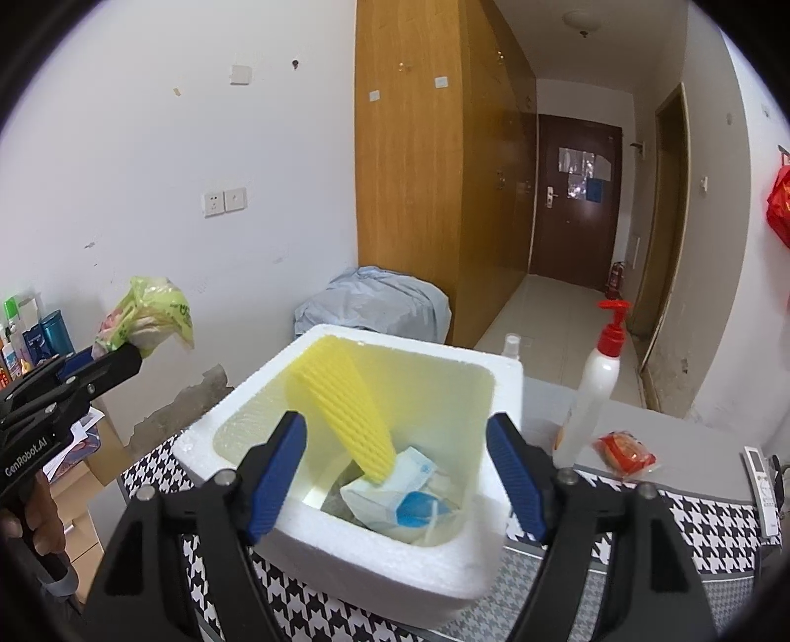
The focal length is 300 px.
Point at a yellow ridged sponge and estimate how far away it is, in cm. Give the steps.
Location: (345, 415)
Endpoints: (329, 426), (371, 395)
Size in the image = √((371 - 329)² + (426 - 395)²) = 52 px
True size ≈ 4.0 cm
Depth = focal length × true size / size in the image = 300 × 4.0 / 52 = 23.1 cm
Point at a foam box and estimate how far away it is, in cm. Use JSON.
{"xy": [365, 558], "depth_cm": 9.3}
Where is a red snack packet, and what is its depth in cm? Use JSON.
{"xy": [624, 452], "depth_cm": 27.2}
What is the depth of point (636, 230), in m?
2.261
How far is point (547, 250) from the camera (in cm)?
326.4
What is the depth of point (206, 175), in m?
0.798
